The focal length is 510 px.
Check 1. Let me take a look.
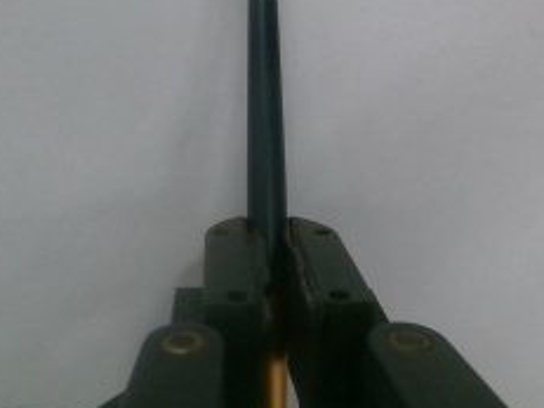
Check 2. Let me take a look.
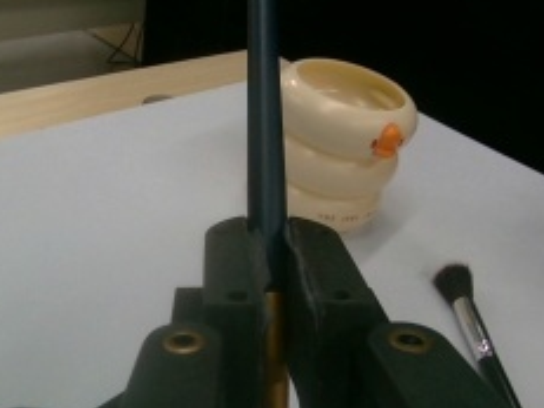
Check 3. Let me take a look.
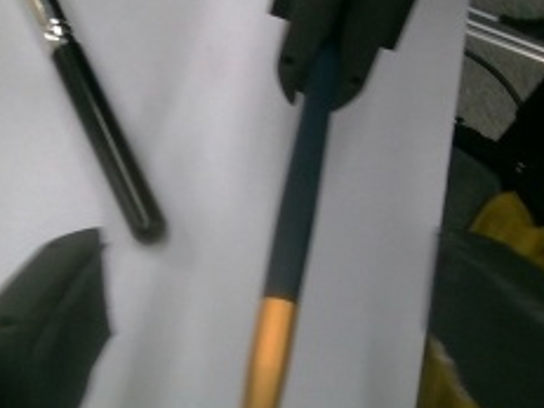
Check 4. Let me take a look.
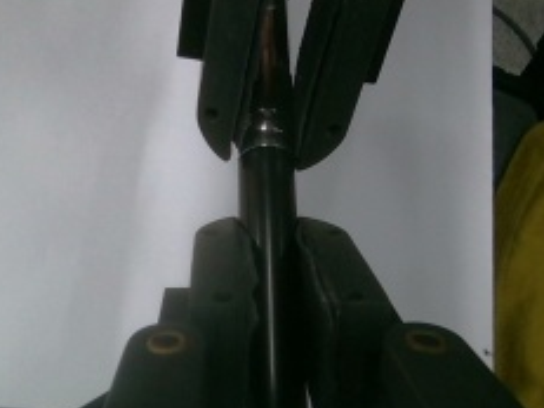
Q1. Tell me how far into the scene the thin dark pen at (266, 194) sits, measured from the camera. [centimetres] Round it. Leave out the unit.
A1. 9

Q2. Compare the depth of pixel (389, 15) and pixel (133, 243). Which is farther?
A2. pixel (133, 243)

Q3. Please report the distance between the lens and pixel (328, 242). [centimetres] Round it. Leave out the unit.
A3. 9

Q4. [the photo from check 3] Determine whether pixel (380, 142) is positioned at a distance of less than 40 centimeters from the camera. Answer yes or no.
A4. yes

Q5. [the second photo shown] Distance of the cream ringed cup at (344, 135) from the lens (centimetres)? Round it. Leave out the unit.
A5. 33

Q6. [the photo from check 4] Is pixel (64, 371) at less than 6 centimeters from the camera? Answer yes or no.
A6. no

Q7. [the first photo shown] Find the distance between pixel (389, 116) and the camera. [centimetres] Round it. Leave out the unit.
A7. 14

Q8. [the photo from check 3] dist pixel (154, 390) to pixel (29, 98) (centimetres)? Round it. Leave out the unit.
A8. 11

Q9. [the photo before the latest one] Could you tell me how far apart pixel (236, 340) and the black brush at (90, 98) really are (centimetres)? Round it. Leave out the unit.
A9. 9

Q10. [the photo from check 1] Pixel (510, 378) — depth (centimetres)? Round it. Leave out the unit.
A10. 15

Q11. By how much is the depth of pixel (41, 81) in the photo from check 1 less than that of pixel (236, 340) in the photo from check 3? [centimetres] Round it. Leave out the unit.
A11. 4

